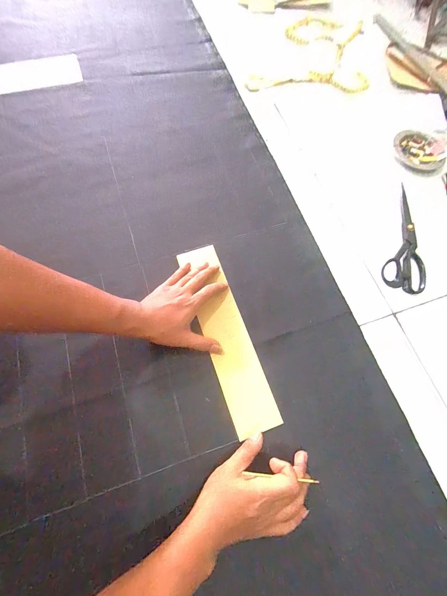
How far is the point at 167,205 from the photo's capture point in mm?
523

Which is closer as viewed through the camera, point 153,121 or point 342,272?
point 342,272

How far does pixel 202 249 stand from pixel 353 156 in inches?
15.53

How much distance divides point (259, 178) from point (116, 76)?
1.433ft

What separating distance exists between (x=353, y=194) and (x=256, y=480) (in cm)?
54.3

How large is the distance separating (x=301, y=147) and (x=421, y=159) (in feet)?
0.849

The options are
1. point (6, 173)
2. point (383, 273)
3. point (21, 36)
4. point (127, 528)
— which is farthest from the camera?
point (21, 36)

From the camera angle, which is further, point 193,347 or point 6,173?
point 6,173

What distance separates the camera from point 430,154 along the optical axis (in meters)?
0.544

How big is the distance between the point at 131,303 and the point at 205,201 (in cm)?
29.0

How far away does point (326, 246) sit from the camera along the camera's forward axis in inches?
19.77

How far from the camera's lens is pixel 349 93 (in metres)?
0.608

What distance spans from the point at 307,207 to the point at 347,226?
0.089 meters

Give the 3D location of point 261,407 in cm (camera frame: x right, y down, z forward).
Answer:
(5.8, 16.8, 38.5)

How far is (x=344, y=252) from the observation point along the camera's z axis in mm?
497

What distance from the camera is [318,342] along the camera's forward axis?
1.421ft

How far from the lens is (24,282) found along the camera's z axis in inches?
10.08

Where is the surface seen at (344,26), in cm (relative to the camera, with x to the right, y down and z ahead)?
(33.3, -74.8, 69.5)

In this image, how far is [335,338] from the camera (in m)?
0.426

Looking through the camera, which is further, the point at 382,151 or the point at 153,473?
the point at 382,151

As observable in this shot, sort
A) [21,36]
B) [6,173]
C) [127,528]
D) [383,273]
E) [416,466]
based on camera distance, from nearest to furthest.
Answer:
[127,528]
[416,466]
[383,273]
[6,173]
[21,36]

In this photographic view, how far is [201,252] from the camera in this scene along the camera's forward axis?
0.457 meters

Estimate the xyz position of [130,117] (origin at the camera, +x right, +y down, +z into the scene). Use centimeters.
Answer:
(-22.6, -43.6, 60.8)
